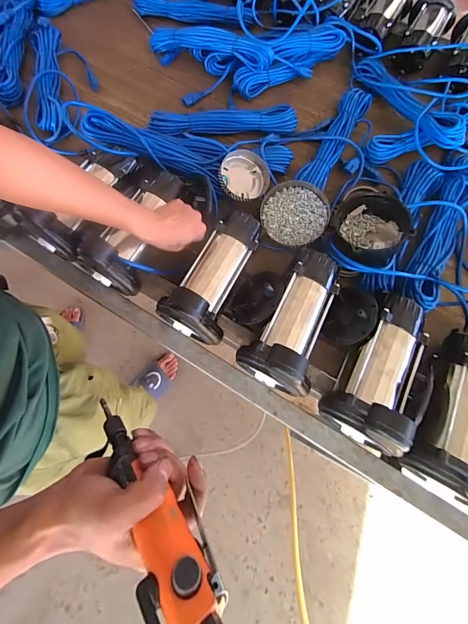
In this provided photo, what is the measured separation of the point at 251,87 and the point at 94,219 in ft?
1.902

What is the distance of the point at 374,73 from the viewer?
737mm

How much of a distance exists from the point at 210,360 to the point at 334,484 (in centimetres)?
105.4

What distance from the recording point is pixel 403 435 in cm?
45.3

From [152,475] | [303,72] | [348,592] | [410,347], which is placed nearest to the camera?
[152,475]

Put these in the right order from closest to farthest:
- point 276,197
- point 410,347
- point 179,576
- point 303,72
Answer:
point 179,576 < point 410,347 < point 276,197 < point 303,72

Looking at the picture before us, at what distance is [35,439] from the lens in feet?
1.483

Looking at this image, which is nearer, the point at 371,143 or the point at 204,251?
the point at 204,251

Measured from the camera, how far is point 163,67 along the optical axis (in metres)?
0.745

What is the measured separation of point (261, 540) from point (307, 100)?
1485 millimetres

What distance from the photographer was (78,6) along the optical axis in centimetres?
76.2

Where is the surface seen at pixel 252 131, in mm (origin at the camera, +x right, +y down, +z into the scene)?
(44, -439, 691)

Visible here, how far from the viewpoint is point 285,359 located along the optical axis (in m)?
0.461

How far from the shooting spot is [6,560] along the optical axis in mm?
298

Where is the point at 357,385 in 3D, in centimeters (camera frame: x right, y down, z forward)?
(18.8, 9.7, 54.4)

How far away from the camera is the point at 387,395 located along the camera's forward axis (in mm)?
536

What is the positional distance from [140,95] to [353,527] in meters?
1.587

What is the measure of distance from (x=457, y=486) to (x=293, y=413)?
22.8cm

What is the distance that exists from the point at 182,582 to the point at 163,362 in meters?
1.169

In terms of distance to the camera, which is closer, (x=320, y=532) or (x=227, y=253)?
(x=227, y=253)

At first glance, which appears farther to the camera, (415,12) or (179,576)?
(415,12)

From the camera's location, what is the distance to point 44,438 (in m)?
0.461

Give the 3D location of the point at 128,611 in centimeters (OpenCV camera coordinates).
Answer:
(-35.1, 92.2, 132.2)
